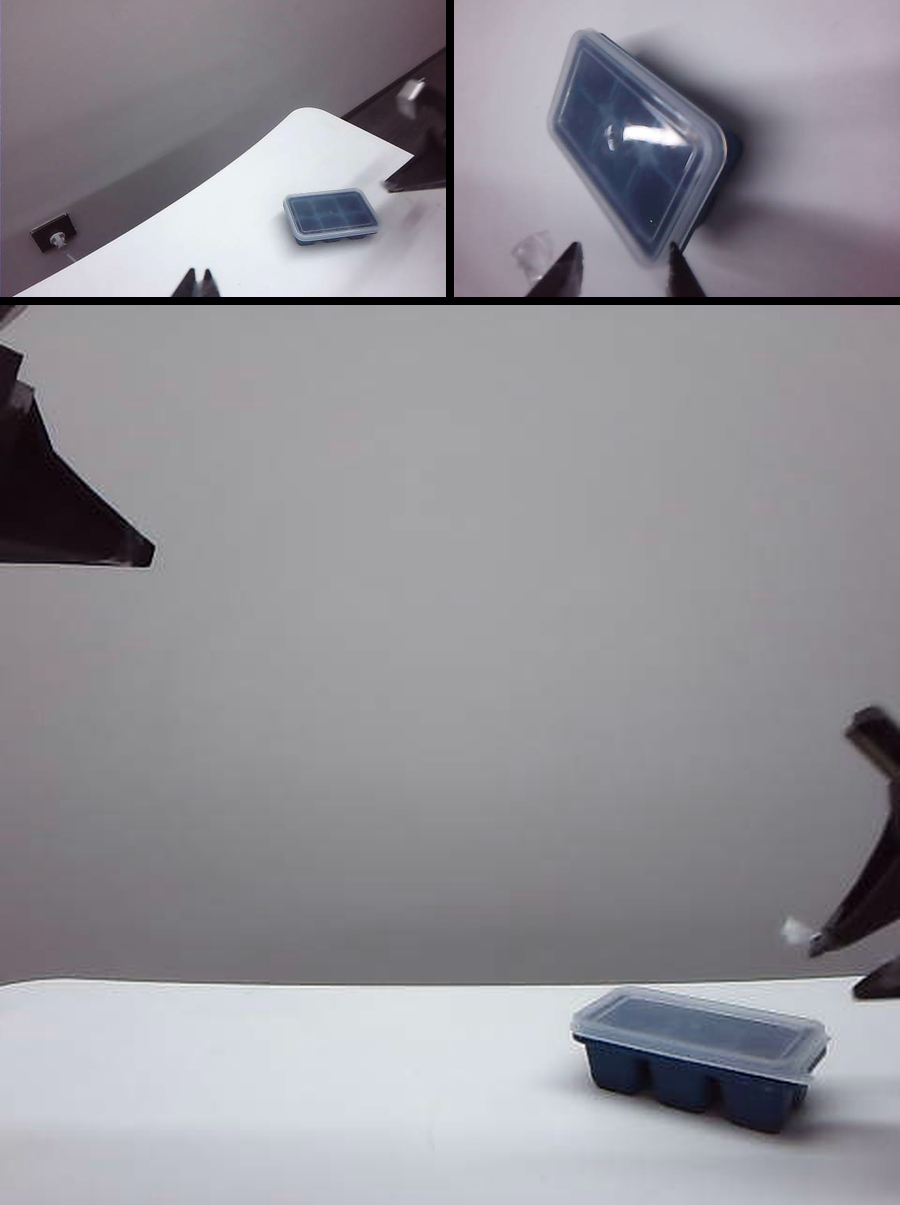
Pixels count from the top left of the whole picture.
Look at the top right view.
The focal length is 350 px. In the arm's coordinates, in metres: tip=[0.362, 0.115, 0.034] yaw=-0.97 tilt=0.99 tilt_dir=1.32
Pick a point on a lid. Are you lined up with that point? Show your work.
Lid: at (637, 143)
Spot straight below the gripper: (775, 216)
Offset right in the picture ≈ -0.048 m
Offset up in the picture ≈ 0.031 m
Picture right, in the arm's axes = (cos(yaw), sin(yaw)) = (cos(-0.97), sin(-0.97)) = (0.565, -0.825)
Picture up, in the arm's axes = (-sin(yaw), cos(yaw)) = (0.825, 0.565)
Move = offset right · picture right + offset up · picture up = -0.048 · (0.565, -0.825) + 0.031 · (0.825, 0.565) = (-0.002, 0.057) m
Target = tip + move = (0.362, 0.115) + (-0.002, 0.057) = (0.360, 0.172) m
Length of the move = √((-0.002)² + 0.057²) = 0.057 m
Lined up (within 0.02 m)? 0.057 ≥ 0.02, so no
